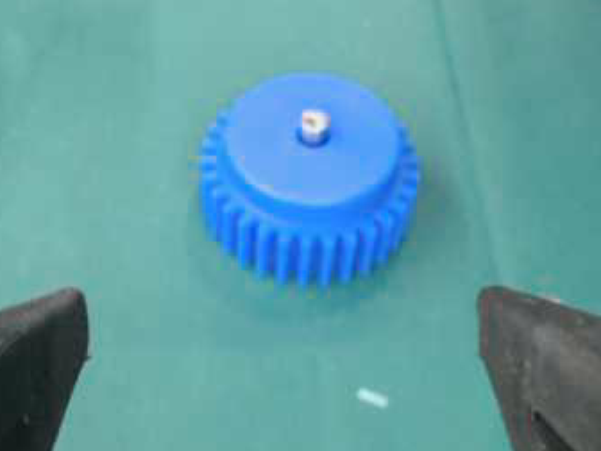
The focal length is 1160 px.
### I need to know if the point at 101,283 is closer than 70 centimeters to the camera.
yes

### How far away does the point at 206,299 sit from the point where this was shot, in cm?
47.6 centimeters

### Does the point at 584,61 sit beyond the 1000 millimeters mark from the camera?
no

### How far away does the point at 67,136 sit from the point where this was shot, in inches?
20.6 inches

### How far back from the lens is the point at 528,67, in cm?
57.2 centimeters

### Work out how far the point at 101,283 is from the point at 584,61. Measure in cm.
26.5 centimeters

